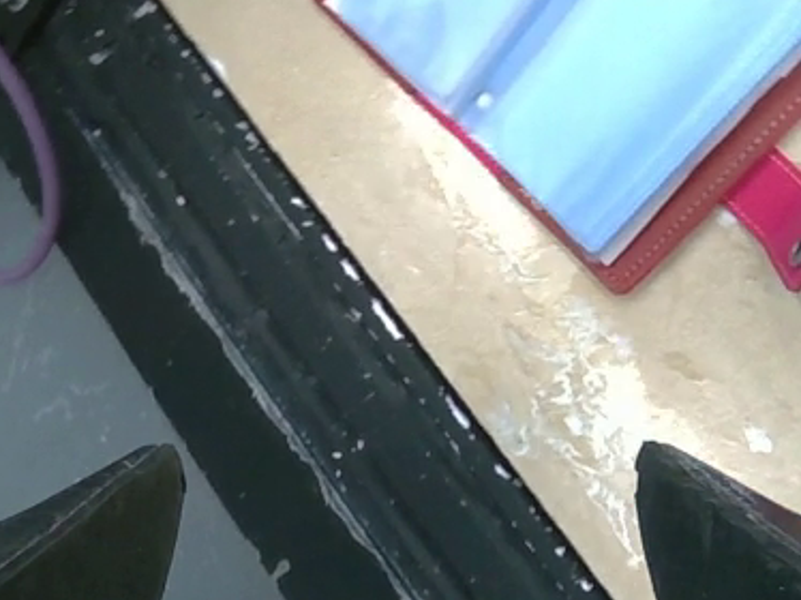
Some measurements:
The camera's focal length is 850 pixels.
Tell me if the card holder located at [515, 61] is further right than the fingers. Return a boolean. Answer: true
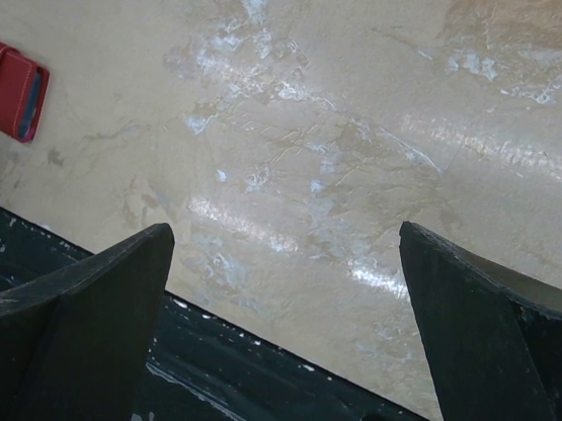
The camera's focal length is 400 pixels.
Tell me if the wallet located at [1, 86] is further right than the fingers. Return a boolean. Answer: false
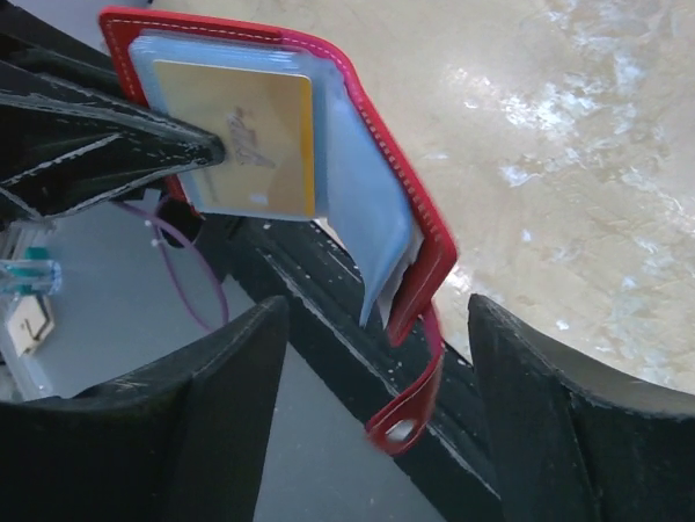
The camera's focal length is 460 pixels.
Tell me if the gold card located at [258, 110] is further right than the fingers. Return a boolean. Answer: false
